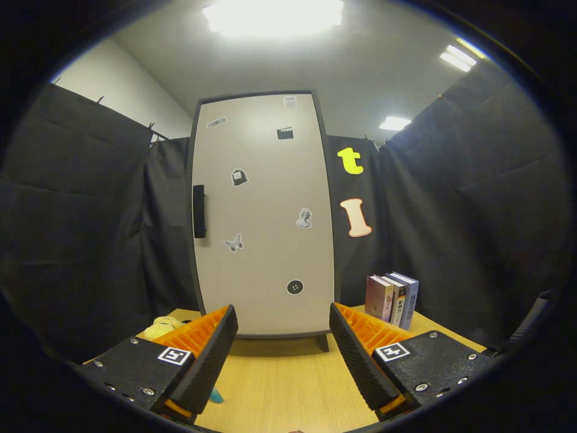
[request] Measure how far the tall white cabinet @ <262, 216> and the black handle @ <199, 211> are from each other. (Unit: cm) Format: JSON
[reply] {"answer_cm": 14.6}
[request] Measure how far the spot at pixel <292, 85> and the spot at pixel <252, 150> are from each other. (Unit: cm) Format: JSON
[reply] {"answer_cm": 222.4}
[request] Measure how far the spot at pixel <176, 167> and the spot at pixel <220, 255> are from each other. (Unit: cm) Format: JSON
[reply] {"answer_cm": 118.9}
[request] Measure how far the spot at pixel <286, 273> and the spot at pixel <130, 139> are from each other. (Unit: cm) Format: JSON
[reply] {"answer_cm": 150.4}
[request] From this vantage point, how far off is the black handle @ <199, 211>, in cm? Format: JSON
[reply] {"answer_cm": 41.5}
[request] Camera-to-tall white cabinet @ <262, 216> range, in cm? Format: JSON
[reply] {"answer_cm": 43.1}
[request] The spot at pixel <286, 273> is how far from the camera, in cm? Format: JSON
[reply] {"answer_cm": 41.3}
